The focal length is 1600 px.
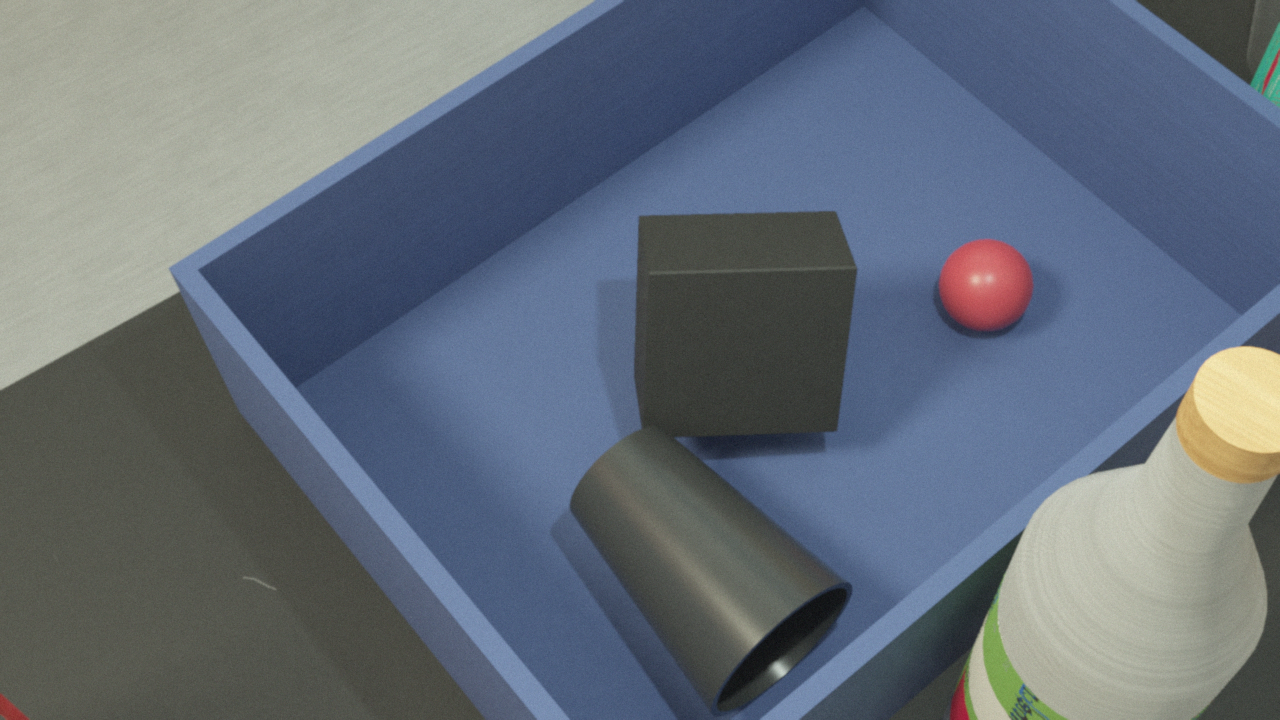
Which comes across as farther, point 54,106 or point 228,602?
point 54,106

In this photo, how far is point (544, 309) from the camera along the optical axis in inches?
30.28

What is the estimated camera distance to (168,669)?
685 mm

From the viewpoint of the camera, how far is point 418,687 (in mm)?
678

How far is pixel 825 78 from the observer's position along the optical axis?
2.749 ft

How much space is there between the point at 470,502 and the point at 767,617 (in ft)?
0.556

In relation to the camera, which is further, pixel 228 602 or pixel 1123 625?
pixel 228 602

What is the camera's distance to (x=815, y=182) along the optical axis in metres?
0.804

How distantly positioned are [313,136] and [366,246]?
1080mm

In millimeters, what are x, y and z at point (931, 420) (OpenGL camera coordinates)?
(133, -28, -734)

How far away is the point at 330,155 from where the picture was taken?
1.732 meters

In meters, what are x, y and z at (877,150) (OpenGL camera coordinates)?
(0.120, 0.106, -0.813)

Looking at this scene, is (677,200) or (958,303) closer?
(958,303)

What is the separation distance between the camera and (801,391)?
68.3 cm

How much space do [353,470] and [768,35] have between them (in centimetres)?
34.8

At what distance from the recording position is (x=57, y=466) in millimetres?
735

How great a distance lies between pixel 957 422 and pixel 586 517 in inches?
7.31
